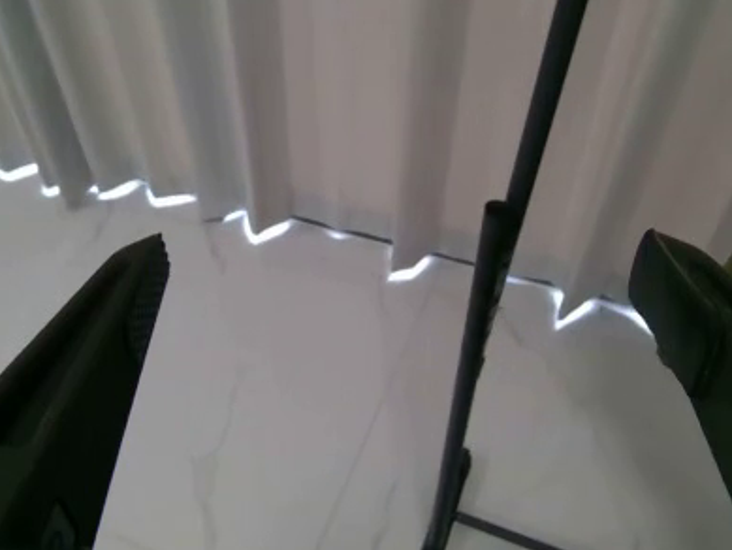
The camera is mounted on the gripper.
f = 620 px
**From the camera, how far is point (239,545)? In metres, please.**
Around 1.067 m

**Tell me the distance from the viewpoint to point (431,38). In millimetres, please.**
Around 1155 mm

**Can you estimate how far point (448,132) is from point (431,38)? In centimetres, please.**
Around 22.3 cm

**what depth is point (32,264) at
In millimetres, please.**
Around 1533 mm

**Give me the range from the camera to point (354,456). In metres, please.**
Around 1.190 m

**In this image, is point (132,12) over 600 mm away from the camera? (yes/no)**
Yes

